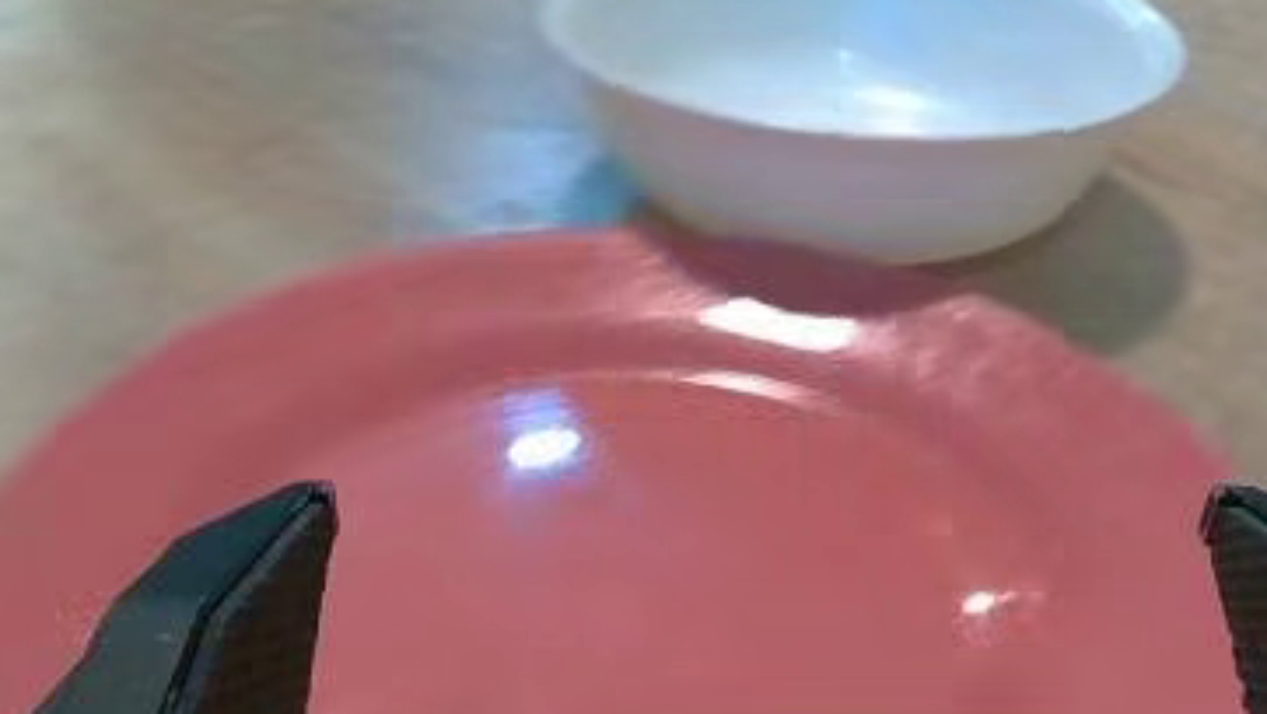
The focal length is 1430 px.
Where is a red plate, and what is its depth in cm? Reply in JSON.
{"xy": [652, 680], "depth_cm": 21.1}
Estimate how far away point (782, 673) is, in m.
0.213
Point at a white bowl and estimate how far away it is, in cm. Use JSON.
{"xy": [862, 82], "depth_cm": 41.2}
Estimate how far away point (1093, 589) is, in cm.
22.3
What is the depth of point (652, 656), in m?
0.215
